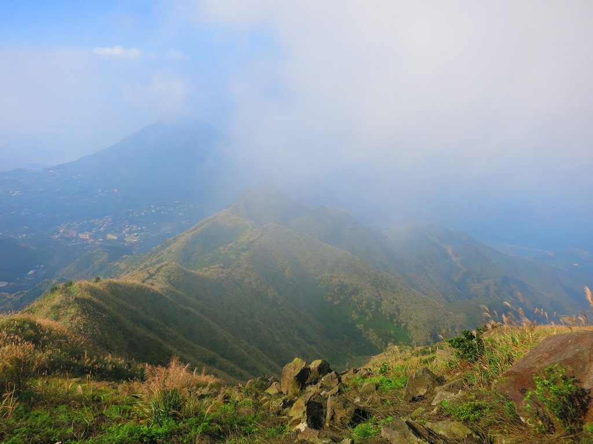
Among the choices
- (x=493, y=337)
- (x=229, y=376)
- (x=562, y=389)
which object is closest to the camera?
(x=562, y=389)

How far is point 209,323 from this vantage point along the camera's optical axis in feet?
168

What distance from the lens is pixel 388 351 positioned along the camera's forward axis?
19.2m

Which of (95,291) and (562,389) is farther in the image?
(95,291)

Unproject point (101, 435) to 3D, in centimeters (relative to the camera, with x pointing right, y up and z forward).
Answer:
(-459, -503, 666)

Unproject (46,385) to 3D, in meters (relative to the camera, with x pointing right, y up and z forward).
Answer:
(-7.84, -5.15, 8.90)

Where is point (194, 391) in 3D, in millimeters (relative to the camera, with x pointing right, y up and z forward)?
(-3462, -5789, 9656)

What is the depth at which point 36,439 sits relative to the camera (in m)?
6.34

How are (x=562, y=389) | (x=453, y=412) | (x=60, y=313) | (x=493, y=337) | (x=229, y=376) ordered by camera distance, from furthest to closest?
1. (x=229, y=376)
2. (x=60, y=313)
3. (x=493, y=337)
4. (x=453, y=412)
5. (x=562, y=389)

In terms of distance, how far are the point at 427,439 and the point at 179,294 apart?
201 feet

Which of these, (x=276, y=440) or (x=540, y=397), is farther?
(x=276, y=440)

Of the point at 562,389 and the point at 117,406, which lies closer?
the point at 562,389

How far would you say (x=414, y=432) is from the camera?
19.4ft

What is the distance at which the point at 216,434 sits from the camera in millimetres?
7184

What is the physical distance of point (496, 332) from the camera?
10242 millimetres

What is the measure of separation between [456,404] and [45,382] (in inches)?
484

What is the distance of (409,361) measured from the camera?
13.1m

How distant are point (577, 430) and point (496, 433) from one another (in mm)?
1251

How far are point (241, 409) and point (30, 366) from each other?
25.5 ft

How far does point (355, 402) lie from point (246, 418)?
357 cm

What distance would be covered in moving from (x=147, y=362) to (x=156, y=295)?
2575cm

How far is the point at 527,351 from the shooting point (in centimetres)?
793

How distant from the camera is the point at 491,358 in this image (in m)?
8.34
